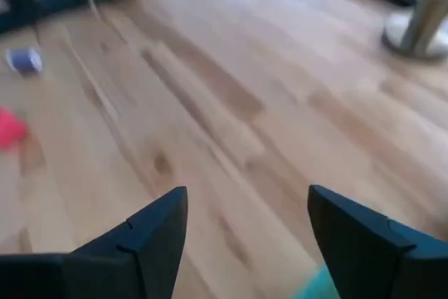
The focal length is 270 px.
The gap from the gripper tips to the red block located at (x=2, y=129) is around 15 inches.
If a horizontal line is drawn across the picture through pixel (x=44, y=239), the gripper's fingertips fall above it.
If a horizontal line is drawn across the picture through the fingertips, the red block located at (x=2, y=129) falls above it.
